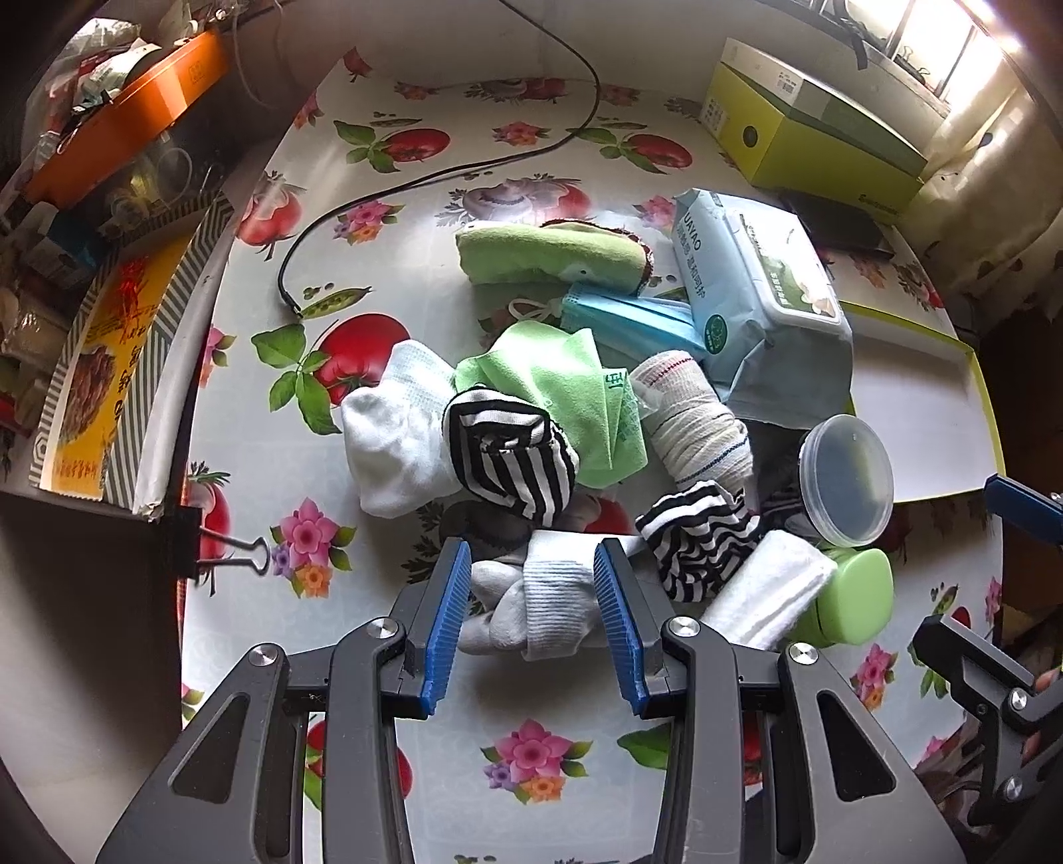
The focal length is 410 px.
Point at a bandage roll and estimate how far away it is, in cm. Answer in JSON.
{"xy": [698, 425], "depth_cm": 18.7}
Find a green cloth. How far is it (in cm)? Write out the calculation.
Pixel: (571, 393)
Edges: (497, 340), (646, 452)
Span in the image = √((646 - 497)² + (452 - 340)²) = 186 px
Actual span ≈ 9.5 cm
Depth = focal length · actual span / span in the image = 410 · 9.5 / 186 = 20.9 cm
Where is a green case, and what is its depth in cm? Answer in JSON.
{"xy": [853, 595], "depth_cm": 14.4}
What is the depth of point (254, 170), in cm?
32.9
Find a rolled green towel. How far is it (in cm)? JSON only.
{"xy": [551, 256], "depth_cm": 21.1}
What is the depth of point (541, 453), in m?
0.178
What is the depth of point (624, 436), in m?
0.196
